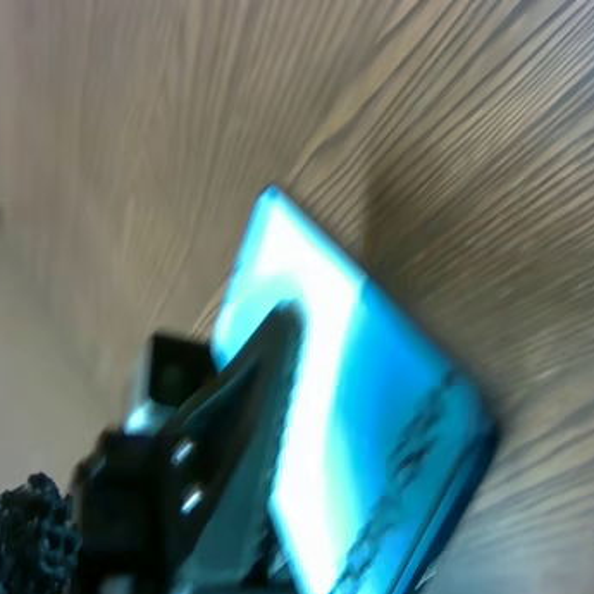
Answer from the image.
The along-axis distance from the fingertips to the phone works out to 3cm.
